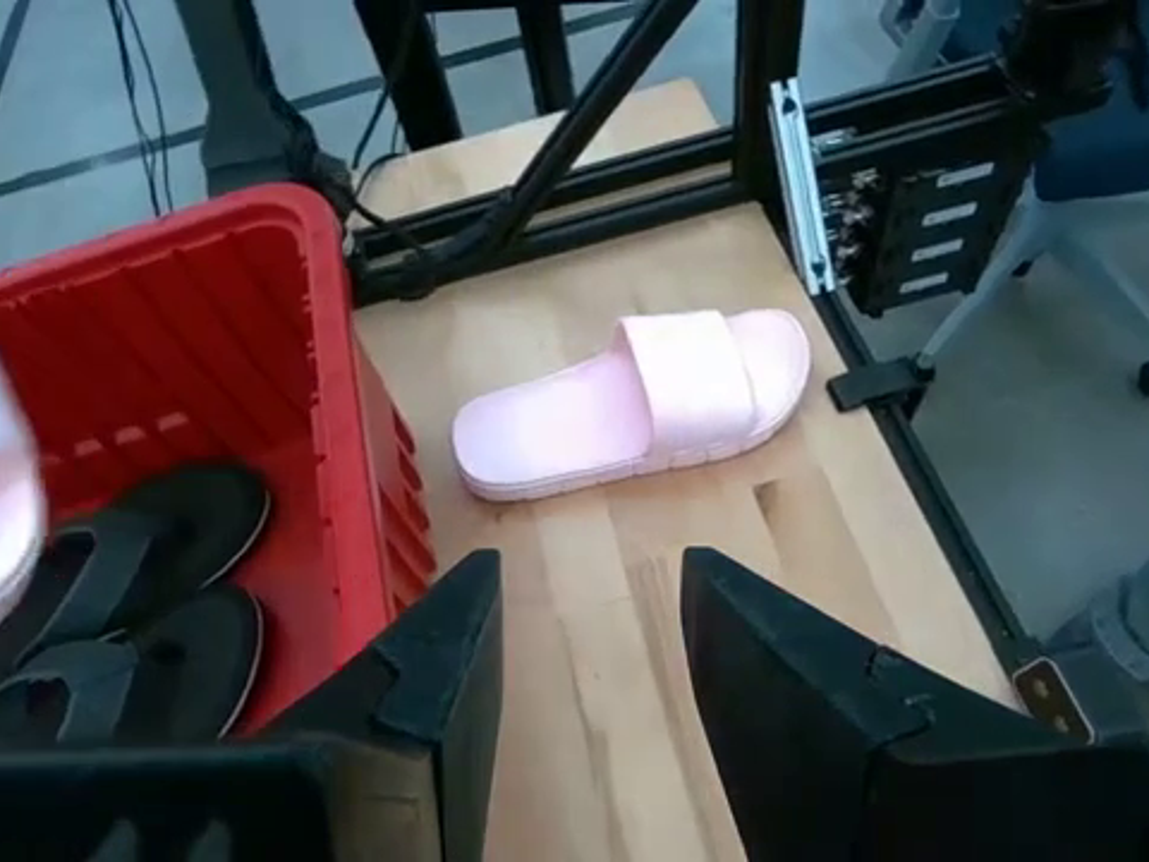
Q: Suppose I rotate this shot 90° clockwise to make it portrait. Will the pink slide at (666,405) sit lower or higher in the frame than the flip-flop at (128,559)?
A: Lower.
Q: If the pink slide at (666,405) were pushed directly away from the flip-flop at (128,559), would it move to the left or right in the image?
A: Right.
